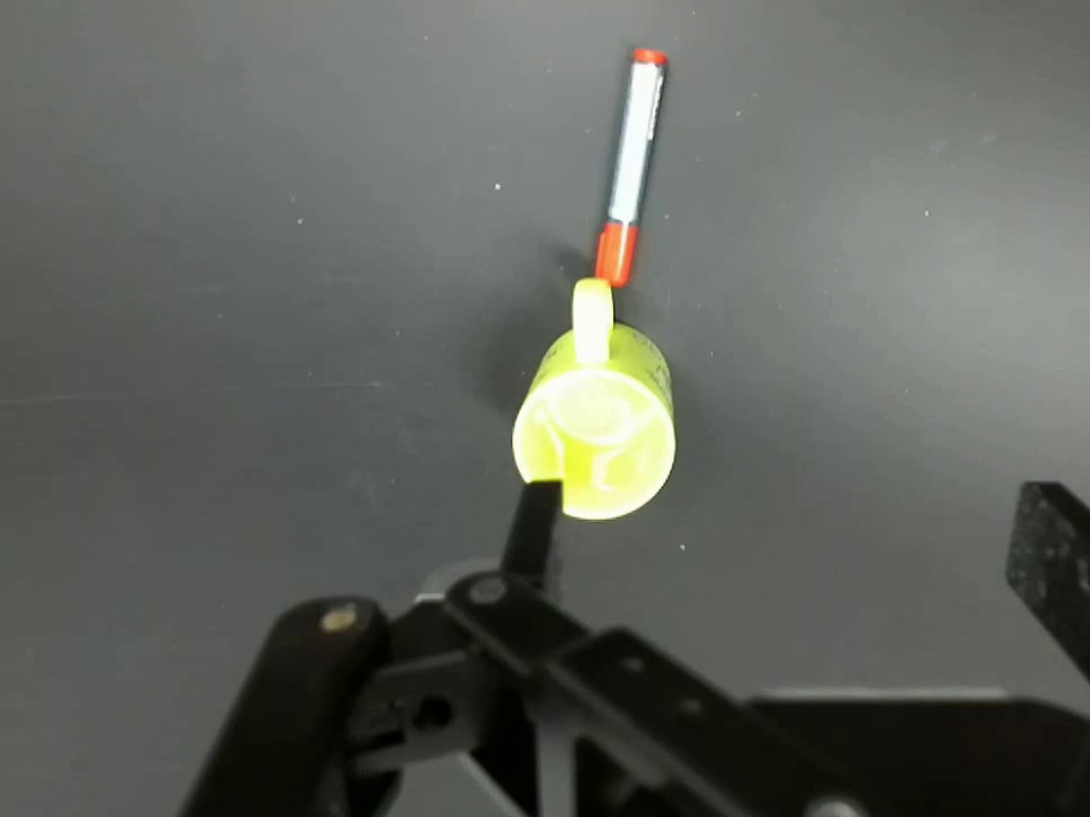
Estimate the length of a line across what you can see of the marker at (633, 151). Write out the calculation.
Real size ≈ 12.8 cm
Edges: (610, 283), (652, 50)
Size in the image = sqrt((652 - 610)^2 + (283 - 50)^2) = 237 px
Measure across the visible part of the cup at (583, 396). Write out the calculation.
Real size ≈ 8.1 cm
Edges: (535, 374), (673, 437)
Size in the image = sqrt((673 - 535)^2 + (437 - 374)^2) = 152 px
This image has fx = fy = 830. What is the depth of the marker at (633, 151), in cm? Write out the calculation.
Depth = focal length * real size / size in the image = 830 * 12.8 / 237 = 44.8 cm
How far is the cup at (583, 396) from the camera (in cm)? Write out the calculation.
Depth = focal length * real size / size in the image = 830 * 8.1 / 152 = 44.2 cm
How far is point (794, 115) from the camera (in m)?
0.468
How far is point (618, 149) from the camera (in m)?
0.467
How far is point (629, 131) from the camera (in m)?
0.459
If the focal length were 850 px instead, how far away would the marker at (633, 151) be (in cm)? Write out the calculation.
Depth = focal length * real size / size in the image = 850 * 12.8 / 237 = 45.9 cm
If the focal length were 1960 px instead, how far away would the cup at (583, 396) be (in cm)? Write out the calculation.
Depth = focal length * real size / size in the image = 1960 * 8.1 / 152 = 104.4 cm
